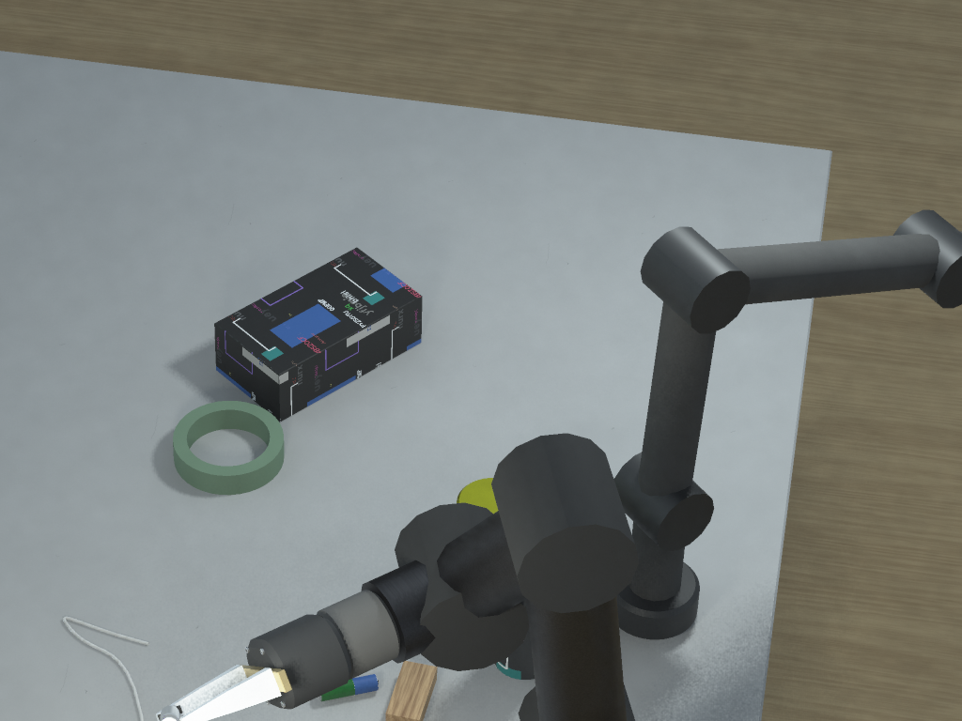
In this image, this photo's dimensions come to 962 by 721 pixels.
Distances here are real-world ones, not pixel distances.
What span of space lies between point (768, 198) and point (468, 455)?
1.635ft

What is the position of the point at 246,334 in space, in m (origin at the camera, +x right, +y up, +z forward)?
(-0.218, 0.024, 2.860)

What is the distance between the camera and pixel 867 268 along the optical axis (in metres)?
2.56

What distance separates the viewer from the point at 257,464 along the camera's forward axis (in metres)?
2.78

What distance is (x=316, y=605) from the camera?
105.66 inches

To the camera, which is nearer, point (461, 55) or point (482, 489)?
point (482, 489)

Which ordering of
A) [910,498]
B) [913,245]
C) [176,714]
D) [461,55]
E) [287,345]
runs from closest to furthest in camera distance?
[176,714], [913,245], [287,345], [910,498], [461,55]

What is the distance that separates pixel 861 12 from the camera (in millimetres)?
4931

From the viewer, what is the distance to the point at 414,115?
3222mm

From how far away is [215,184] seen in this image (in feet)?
10.25

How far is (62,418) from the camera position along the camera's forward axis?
9.367 feet

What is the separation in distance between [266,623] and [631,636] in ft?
1.04

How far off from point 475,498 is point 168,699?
312mm

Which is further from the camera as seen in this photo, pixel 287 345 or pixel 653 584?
pixel 287 345

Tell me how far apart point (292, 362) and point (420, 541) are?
1.710ft

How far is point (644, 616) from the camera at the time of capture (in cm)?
264.1

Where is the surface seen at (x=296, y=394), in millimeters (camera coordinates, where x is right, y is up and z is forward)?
(-172, -32, 2854)
